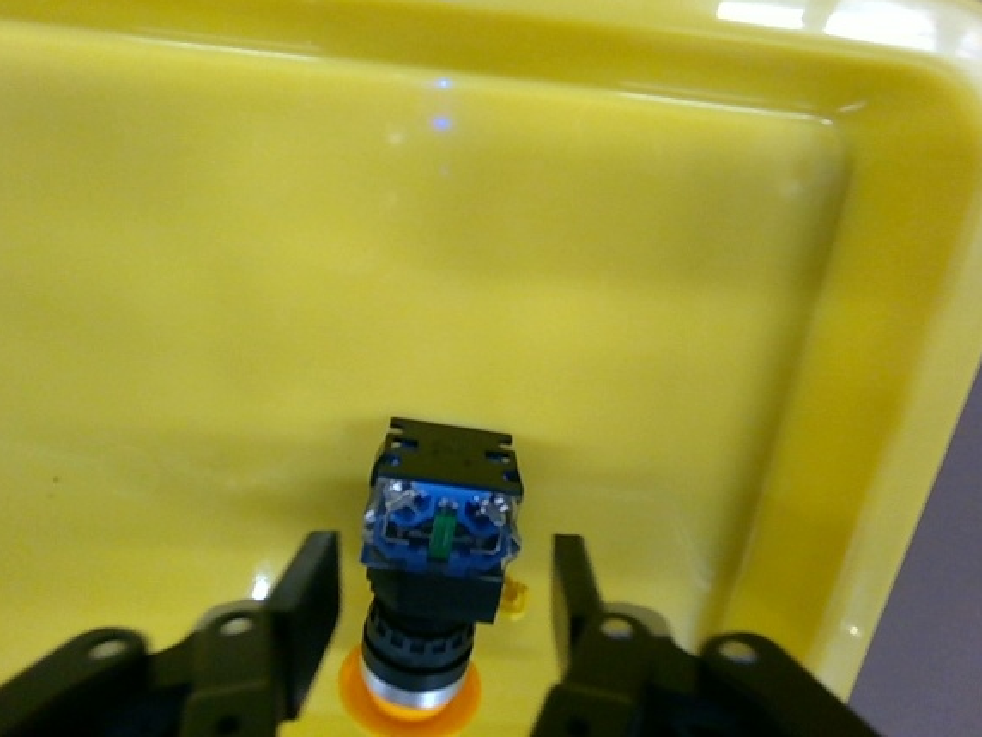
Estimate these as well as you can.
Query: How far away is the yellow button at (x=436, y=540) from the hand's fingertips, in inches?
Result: Distance is 0.6 in.
